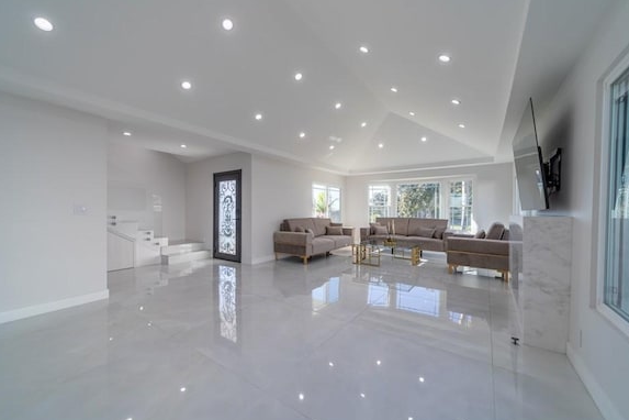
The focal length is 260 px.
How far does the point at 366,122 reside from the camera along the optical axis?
672cm

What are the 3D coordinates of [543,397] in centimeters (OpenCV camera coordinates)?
(154, 126, 176)

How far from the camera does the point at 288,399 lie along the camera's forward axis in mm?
1700

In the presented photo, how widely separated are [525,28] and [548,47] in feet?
1.35

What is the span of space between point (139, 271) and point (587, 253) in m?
6.62

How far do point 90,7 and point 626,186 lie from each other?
436cm

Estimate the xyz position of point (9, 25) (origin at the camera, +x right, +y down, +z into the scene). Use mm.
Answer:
(-2737, -1646, 2336)

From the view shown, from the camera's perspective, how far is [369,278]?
4716 millimetres

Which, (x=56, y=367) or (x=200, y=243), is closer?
(x=56, y=367)

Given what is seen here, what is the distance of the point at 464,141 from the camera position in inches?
256

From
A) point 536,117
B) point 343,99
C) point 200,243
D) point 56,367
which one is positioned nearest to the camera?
point 56,367

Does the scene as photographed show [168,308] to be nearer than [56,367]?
No

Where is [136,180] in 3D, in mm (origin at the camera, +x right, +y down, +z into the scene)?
(-4280, -694, 6258)

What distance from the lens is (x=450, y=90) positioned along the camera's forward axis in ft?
12.0

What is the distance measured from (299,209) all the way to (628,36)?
21.0 feet

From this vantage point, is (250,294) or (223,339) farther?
(250,294)

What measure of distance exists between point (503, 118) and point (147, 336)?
534 cm

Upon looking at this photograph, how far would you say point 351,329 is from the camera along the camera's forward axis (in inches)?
107

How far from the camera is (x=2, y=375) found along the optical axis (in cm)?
194

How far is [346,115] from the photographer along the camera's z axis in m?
6.01

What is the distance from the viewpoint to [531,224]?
2.44 meters

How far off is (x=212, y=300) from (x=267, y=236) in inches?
113

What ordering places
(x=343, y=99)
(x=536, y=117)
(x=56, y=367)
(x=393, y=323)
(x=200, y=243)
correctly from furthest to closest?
(x=200, y=243)
(x=343, y=99)
(x=536, y=117)
(x=393, y=323)
(x=56, y=367)
